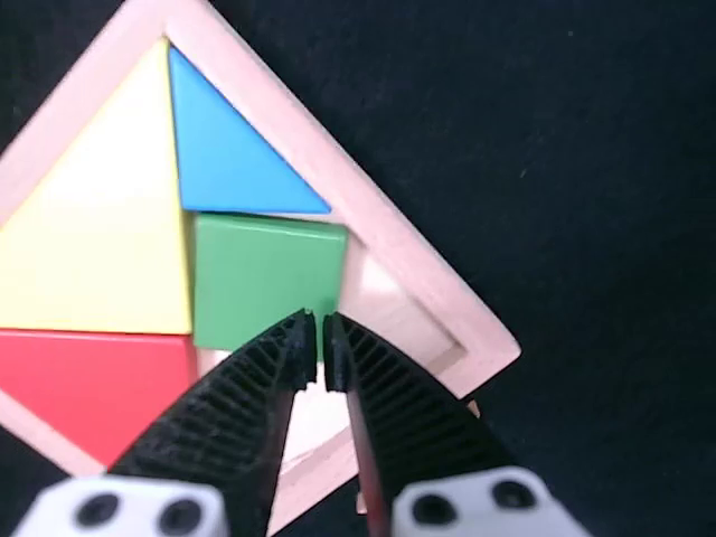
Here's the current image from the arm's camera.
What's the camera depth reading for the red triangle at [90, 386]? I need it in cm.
13.8 cm
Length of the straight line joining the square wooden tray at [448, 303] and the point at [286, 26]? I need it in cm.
7.7 cm
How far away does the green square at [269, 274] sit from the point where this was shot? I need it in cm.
12.7 cm
